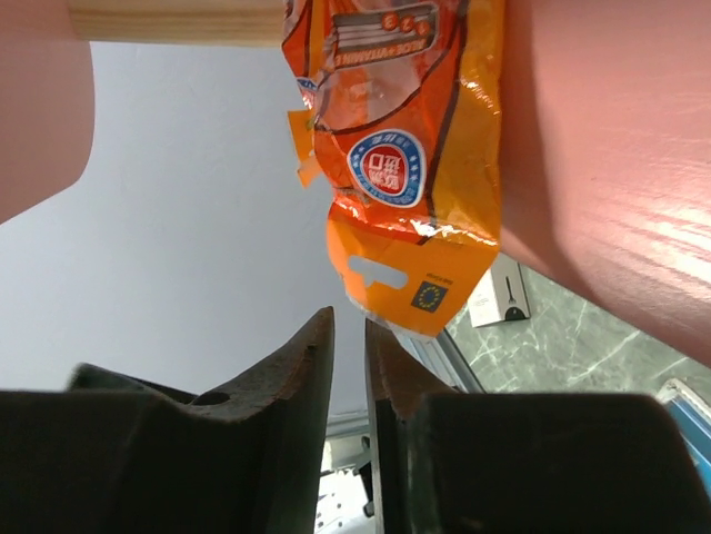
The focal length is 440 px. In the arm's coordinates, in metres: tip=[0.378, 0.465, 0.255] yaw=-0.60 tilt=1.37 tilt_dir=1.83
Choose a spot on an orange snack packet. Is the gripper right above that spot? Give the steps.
Orange snack packet: pixel (398, 122)
Going straight down, the gripper lands at: (450, 310)
Error right in the image ~ 0.025 m, after correcting for the viewing angle (in raw pixels, the point is left of the landing spot)
Error up in the image ~ 0.061 m
Image right, in the arm's axes = (cos(yaw), sin(yaw)) = (cos(-0.60), sin(-0.60)) = (0.825, -0.565)
Image up, in the arm's axes = (-sin(yaw), cos(yaw)) = (0.565, 0.825)
Move = error right * image right + error up * image up = 0.025 * (0.825, -0.565) + 0.061 * (0.565, 0.825) = (0.055, 0.036) m
New position = tip + move = (0.378, 0.465) + (0.055, 0.036) = (0.433, 0.501) m
Distance to move = sqrt(0.055**2 + 0.036**2) = 0.066 m
Lined up (within 0.02 m)? 0.066 >= 0.02, so no
